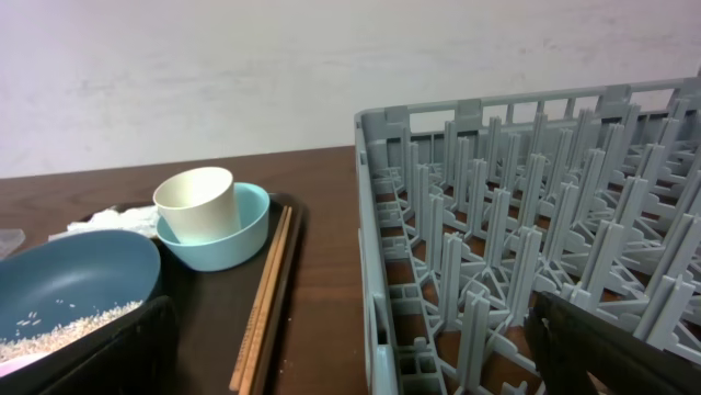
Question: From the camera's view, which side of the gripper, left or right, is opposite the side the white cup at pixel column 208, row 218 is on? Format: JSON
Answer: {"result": "right"}

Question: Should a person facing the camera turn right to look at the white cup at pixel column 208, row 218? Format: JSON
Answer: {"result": "yes"}

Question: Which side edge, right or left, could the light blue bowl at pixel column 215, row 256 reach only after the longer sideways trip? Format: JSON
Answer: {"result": "right"}

